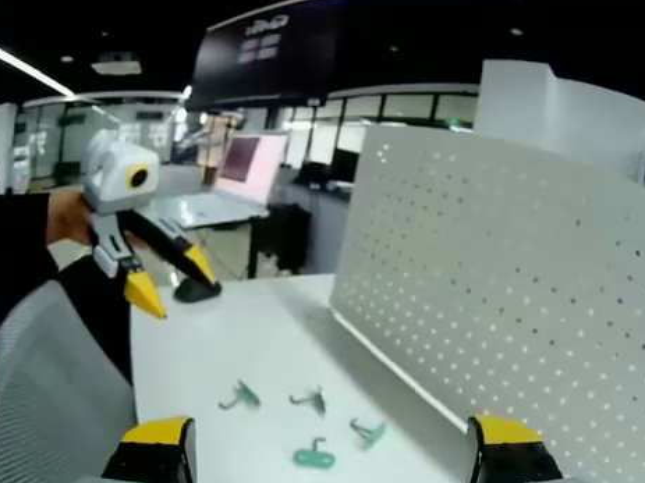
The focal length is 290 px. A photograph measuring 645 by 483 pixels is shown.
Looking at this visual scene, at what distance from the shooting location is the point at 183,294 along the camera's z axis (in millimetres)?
511

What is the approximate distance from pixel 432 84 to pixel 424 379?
3961mm

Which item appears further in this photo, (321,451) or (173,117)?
(173,117)

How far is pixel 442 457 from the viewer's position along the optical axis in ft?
0.874

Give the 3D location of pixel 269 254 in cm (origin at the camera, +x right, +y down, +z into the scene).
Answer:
(-52.0, 11.8, 288.0)

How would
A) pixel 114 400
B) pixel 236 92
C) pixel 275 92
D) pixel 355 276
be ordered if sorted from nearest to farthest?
pixel 114 400 < pixel 355 276 < pixel 275 92 < pixel 236 92

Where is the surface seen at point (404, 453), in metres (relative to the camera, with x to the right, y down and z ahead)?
(0.097, 0.247, 0.273)

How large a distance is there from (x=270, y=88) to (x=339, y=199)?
5.958 feet

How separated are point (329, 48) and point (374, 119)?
14.194 ft

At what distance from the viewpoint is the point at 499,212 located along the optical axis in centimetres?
29.9

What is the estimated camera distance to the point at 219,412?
0.291m

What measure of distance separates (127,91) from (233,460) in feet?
20.816

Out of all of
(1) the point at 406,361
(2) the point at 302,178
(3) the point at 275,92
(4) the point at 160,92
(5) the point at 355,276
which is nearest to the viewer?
(1) the point at 406,361

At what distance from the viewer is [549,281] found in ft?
0.801

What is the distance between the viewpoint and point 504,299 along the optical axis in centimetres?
29.0

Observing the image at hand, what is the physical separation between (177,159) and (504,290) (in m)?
5.128

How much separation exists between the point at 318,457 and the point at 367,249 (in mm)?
334

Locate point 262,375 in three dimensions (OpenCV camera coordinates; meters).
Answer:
(-0.085, 0.183, 0.373)

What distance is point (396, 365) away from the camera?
42.8 cm

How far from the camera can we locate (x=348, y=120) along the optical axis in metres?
4.972

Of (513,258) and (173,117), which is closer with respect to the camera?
(513,258)

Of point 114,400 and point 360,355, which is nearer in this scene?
point 114,400

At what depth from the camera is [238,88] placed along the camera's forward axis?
750 mm
